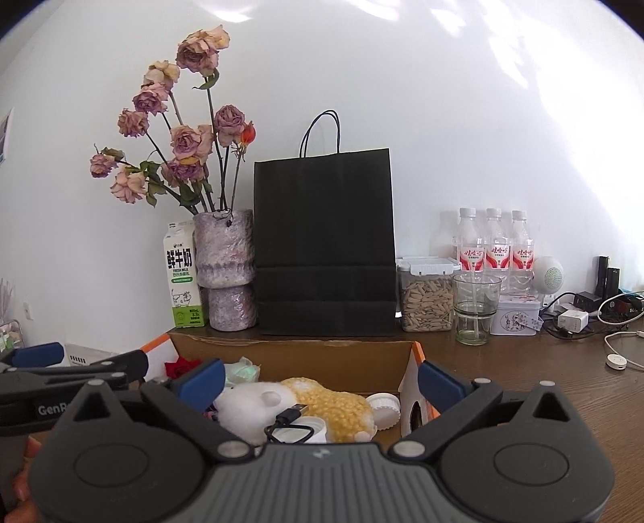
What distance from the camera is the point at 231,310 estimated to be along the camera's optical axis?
58.3 cm

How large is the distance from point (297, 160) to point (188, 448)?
1.733ft

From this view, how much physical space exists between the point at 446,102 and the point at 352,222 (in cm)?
35.7

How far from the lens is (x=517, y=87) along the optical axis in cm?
46.0

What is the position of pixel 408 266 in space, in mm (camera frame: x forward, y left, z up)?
(499, -148, 41)

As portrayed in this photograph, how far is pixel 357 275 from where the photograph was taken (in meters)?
0.51

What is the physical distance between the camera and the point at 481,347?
1.433 ft

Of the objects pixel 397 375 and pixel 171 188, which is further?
pixel 171 188

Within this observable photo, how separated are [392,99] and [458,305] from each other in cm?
43.9

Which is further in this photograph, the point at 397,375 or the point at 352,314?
the point at 352,314

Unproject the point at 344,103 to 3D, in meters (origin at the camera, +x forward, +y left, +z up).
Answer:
(0.545, -0.046, 0.398)

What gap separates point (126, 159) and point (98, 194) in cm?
16.2

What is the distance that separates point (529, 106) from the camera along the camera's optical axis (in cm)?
46.6

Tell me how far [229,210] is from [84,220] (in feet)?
2.10

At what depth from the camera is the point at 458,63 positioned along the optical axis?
475 mm

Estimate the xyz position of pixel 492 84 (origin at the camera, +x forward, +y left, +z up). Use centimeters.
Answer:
(47.2, -38.3, 46.4)

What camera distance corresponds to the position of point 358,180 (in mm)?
482

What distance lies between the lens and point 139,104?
0.35 meters

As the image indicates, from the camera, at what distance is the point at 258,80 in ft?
1.83

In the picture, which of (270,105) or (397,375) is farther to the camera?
(270,105)

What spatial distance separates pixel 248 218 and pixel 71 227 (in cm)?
75.7
